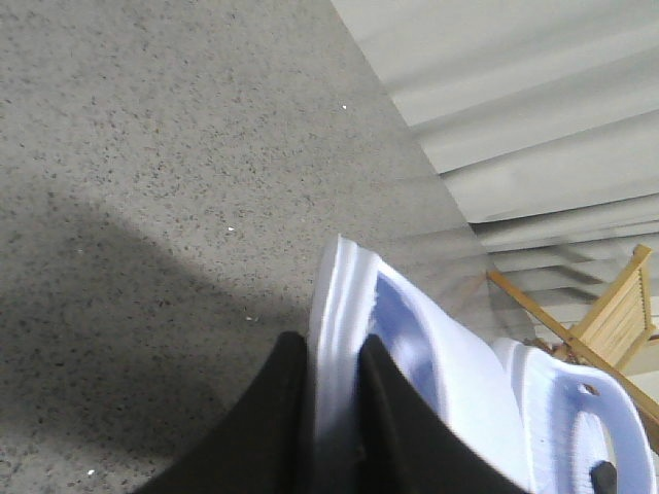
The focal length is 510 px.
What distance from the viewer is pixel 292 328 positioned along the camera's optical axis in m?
0.385

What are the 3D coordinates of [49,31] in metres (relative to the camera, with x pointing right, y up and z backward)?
(-0.135, 0.094, -0.247)

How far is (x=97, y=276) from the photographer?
0.814 feet

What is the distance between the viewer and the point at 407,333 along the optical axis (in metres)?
0.134

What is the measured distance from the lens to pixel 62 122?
9.67 inches

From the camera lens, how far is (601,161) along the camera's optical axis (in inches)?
30.19

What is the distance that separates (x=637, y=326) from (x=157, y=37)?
116.1 cm

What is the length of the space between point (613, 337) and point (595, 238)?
0.199m

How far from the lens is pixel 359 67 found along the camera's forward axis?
59.0cm

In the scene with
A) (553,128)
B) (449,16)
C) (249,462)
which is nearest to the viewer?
(249,462)

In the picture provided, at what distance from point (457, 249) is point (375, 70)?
1.119 ft

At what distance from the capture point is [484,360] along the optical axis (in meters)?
0.141

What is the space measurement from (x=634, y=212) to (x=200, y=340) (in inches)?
32.97

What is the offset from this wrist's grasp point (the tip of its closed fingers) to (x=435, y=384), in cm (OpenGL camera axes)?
(2.6, -0.6, -1.0)

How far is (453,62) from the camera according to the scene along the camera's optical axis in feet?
2.058

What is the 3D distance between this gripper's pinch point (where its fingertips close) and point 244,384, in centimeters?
22.9

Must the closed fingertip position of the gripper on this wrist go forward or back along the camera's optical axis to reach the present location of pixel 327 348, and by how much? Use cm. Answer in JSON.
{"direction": "back", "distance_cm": 1.8}

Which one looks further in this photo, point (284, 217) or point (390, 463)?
point (284, 217)

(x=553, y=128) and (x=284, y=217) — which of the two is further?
(x=553, y=128)

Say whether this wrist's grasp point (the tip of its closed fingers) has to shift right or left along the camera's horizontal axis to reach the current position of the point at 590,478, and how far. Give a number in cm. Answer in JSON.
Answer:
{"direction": "right", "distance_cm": 10.8}

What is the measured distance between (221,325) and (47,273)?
0.116m

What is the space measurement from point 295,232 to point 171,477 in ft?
1.144

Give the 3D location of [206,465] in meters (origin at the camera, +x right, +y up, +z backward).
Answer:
(-0.016, -0.031, -0.066)

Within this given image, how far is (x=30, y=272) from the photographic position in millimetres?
221

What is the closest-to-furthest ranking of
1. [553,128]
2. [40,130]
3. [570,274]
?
1. [40,130]
2. [553,128]
3. [570,274]

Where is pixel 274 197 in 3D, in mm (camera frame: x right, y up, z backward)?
(-43, 23, -392)

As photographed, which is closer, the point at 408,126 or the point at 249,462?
the point at 249,462
